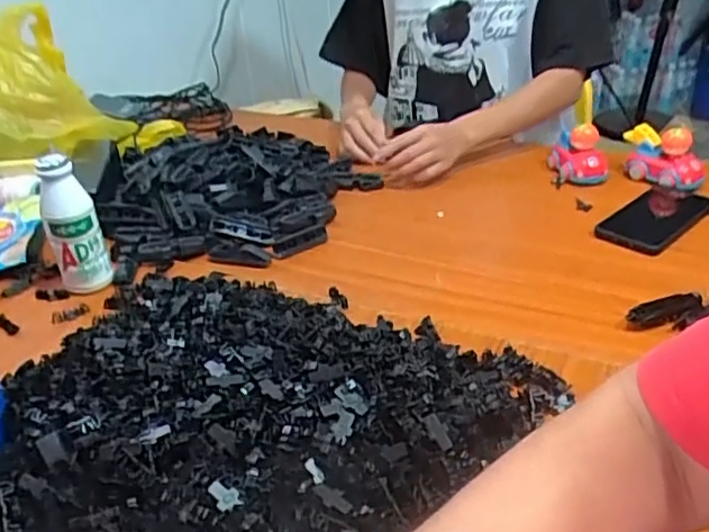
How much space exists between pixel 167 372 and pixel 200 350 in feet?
0.111

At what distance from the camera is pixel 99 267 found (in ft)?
2.351

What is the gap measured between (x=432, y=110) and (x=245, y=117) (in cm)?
35.2

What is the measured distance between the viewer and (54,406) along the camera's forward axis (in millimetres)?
500

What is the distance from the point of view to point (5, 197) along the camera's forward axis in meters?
0.862

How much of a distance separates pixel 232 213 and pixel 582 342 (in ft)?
1.398

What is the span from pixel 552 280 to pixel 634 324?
0.383 feet

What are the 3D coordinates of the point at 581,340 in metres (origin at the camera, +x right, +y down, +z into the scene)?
(0.208, 0.068, 0.609)

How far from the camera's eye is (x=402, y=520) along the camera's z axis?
40.2 centimetres

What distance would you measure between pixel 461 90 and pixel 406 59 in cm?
11.6

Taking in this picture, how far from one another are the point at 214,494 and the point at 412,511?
0.120 metres

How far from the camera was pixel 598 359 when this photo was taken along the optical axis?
0.579 m

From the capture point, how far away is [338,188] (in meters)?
0.913

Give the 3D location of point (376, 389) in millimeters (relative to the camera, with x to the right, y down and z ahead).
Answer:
(16, 89, 484)

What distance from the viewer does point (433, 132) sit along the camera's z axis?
0.928 metres

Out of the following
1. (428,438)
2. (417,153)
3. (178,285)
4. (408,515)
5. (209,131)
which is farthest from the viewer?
(209,131)

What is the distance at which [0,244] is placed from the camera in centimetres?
79.2

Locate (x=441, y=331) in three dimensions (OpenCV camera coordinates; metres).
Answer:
(0.081, 0.061, 0.623)

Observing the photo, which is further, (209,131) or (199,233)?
(209,131)

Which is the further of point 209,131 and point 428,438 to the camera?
point 209,131

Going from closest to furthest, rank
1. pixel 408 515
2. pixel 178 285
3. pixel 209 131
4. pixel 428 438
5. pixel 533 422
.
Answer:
pixel 408 515
pixel 428 438
pixel 533 422
pixel 178 285
pixel 209 131

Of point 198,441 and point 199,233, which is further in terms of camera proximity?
point 199,233

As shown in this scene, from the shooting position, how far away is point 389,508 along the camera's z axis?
405 millimetres
